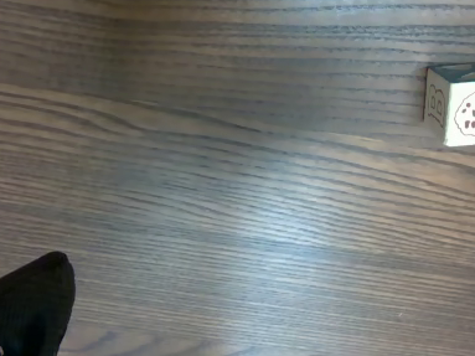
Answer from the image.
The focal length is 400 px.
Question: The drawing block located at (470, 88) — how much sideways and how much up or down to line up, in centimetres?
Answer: right 8.3 and up 1.4

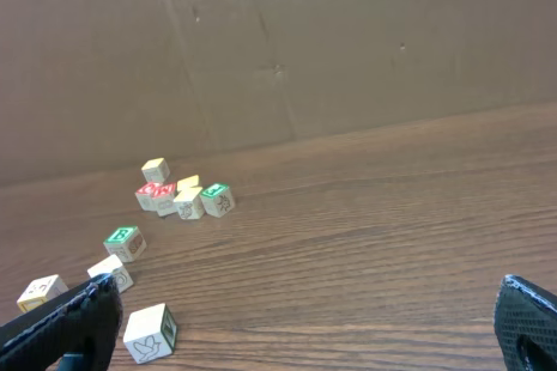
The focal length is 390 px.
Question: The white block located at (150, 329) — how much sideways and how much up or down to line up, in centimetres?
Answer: left 12.5 and down 18.5

